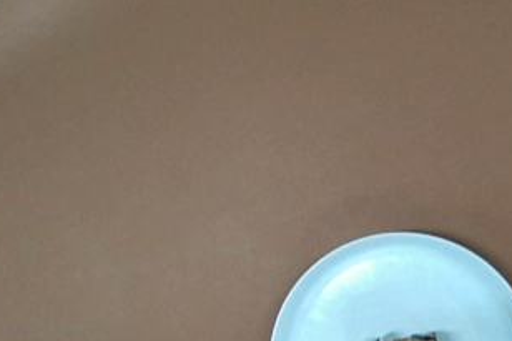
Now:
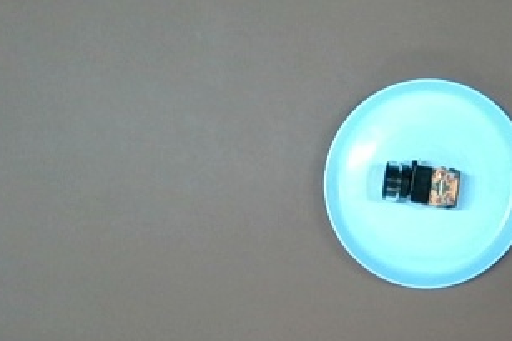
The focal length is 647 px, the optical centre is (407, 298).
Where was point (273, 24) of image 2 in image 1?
[157, 230]
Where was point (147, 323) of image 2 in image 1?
out of view
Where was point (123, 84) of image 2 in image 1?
out of view
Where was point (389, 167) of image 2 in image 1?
out of view
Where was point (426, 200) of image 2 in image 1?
out of view
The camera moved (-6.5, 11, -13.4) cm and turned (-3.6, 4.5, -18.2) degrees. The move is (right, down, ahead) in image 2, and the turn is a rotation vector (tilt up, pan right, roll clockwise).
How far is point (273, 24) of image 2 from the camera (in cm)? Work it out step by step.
Match in image 1: (157, 230)
Lens distortion: small
With the camera's turn undone = (157, 230) rotated by (3.6, -4.5, 18.2) degrees = (136, 100)
Disparity in x = 136 - 273 = -137 px
Pixels from centre = 136 - 407 = -271 px
Depth = (focal length * move right - pixels from centre * move ahead) / disparity = (647 * (-6.5) - (-271) * (-13.4)) / (-137) = (-4205.5 - 3631.4) / (-137) = -7836.9 / (-137) = 57.2 cm
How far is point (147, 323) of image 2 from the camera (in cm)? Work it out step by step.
Match in image 1: out of view, so can't triangulate
Depth by eye ~ 62.5 cm
